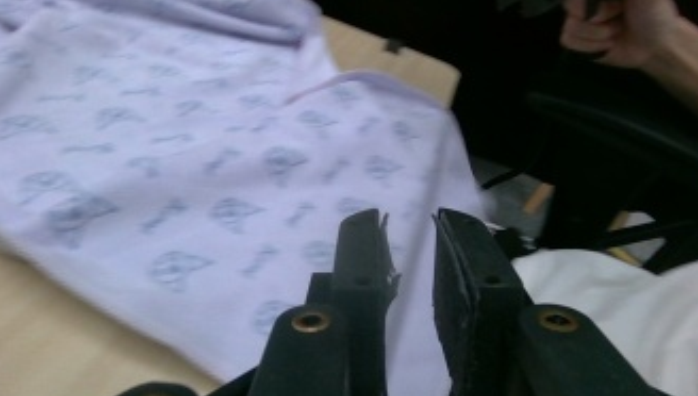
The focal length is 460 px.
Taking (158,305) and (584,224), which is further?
(584,224)

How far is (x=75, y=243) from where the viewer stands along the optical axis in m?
0.238

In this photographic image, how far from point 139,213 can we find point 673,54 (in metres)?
0.455

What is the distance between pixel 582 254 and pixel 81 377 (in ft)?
1.185

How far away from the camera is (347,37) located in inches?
22.68

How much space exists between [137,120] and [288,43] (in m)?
0.222

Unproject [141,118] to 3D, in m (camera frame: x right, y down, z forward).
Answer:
(-0.148, -0.057, 0.337)

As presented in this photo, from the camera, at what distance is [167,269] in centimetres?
24.1

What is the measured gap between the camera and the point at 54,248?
23.3 centimetres

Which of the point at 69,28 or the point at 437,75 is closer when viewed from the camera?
the point at 69,28

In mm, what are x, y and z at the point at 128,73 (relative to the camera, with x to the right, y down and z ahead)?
(-175, -99, 377)

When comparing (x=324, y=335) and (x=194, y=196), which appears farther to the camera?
(x=194, y=196)

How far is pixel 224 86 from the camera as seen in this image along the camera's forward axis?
0.404 metres

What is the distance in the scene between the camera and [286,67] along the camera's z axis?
18.43 inches

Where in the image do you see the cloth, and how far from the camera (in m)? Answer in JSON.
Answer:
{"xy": [177, 167], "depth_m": 0.306}

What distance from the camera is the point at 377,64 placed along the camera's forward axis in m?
0.536

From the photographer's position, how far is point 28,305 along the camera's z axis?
8.15 inches

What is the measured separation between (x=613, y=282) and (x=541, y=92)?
20.1 centimetres
